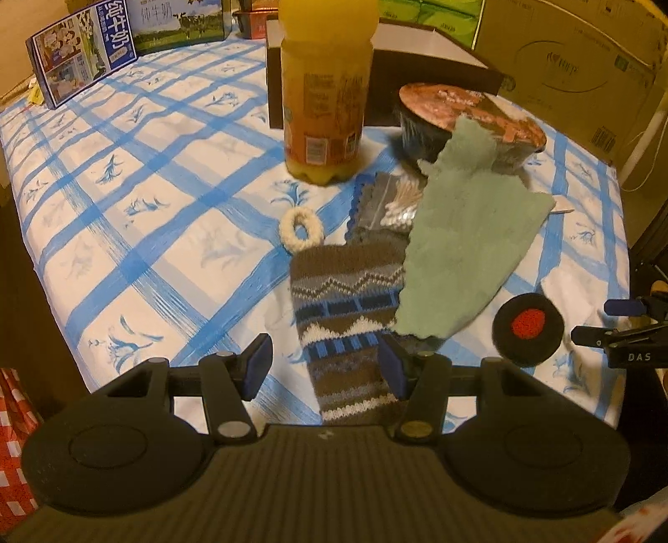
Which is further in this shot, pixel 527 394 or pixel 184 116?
pixel 184 116

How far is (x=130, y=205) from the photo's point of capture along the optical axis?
29.7 centimetres

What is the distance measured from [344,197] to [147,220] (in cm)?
21.2

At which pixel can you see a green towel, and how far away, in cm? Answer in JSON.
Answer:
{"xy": [468, 238], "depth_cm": 25.7}

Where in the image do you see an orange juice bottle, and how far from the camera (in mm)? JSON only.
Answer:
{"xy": [326, 92], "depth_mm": 244}

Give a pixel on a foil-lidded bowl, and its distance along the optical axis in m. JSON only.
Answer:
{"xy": [437, 102], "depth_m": 0.300}

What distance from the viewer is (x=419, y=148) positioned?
0.321m

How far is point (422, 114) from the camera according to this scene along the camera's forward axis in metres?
0.281

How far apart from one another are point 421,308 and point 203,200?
0.785 feet

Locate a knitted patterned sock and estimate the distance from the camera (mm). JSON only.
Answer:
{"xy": [342, 309], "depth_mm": 227}

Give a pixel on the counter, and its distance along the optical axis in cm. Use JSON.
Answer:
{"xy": [146, 201], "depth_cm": 30.2}

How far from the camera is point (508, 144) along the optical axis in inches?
11.01

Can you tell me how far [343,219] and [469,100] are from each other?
22.9 centimetres

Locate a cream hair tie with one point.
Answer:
(301, 230)

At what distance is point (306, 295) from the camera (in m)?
0.232

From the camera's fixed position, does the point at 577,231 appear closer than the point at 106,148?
Yes

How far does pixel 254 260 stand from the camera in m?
0.269

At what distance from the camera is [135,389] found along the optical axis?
73mm

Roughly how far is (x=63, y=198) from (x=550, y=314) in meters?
0.593

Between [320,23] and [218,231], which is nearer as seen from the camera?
[320,23]

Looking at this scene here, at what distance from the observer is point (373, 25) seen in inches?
8.13

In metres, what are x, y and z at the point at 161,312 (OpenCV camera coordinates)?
(-0.138, 0.039, 0.233)

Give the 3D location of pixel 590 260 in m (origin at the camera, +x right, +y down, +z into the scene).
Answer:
(0.351, -0.007, 0.304)
